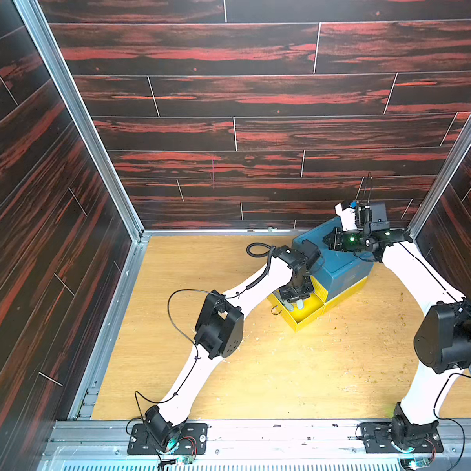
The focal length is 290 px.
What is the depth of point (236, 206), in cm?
115.5
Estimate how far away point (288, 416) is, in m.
0.789
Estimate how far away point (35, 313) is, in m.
0.713
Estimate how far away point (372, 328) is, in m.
0.958
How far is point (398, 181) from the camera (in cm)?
105.4
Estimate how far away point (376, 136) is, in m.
0.922
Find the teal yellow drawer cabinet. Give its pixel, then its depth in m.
(339, 271), 0.825 m
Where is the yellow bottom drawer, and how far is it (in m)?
(313, 306), 0.994 m
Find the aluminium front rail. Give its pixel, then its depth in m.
(232, 445), 0.746 m
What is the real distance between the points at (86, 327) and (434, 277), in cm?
98.2
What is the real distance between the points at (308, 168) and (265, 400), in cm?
76.5
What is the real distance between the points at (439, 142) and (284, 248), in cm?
67.9
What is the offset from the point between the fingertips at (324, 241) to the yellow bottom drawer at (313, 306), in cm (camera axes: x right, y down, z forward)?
-1.9, 22.1, 8.3
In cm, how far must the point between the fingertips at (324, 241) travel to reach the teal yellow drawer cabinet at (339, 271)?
13.0
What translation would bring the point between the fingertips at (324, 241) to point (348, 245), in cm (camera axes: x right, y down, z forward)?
4.0, 1.9, -12.2
